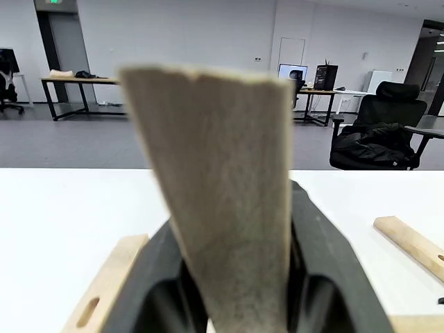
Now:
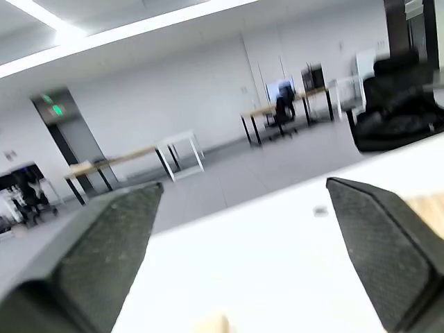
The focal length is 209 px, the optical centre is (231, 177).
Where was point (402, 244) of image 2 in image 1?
on the gripper
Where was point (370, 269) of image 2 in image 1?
on the gripper
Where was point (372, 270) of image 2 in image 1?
on the gripper
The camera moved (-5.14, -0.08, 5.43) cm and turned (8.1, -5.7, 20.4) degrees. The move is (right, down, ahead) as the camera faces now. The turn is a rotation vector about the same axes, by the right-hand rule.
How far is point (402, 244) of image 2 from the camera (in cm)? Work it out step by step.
In image 1: it moves with the camera, so can't triangulate
Depth ≈ 5.5 cm
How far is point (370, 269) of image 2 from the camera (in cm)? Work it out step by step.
In image 1: it moves with the camera, so can't triangulate
Depth ≈ 6.8 cm
